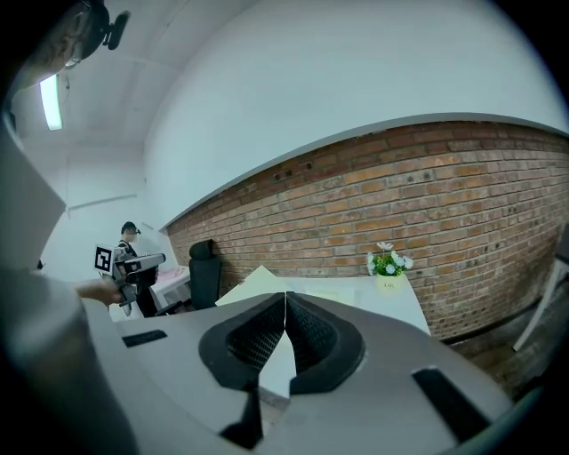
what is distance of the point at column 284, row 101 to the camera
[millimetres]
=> 479 millimetres
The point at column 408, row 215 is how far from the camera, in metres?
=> 0.494 metres
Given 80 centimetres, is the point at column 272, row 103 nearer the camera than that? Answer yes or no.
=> yes
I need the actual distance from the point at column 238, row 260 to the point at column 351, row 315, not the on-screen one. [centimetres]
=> 112.6 centimetres
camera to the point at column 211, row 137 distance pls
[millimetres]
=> 718 millimetres
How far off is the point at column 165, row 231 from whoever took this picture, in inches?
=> 74.1 inches
